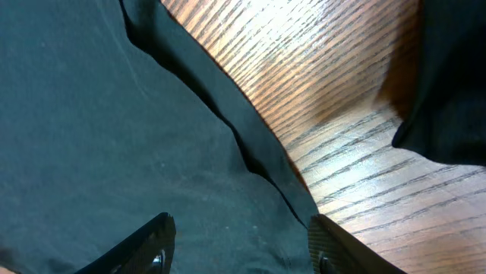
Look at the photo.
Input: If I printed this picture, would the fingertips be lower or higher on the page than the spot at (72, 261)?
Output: higher
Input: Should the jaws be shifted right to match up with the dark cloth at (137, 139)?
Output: nope
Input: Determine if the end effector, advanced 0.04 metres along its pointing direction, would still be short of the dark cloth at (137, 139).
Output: yep
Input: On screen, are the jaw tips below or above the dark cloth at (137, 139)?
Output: below
